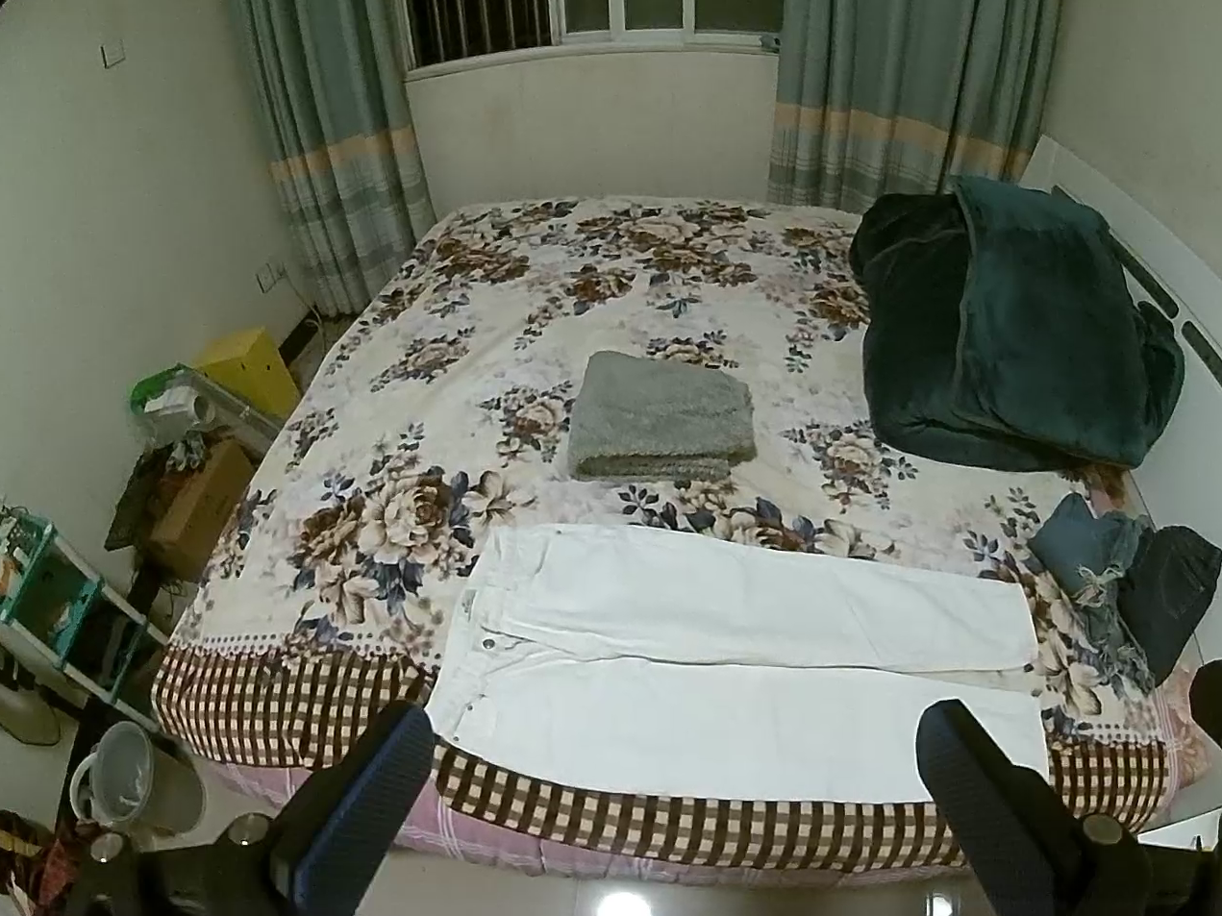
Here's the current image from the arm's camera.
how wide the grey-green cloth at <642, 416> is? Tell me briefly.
I'd put it at 302 mm.
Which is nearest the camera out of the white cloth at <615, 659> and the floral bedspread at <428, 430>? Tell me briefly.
Pretty sure it's the white cloth.
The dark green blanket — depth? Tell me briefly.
904 mm or so.
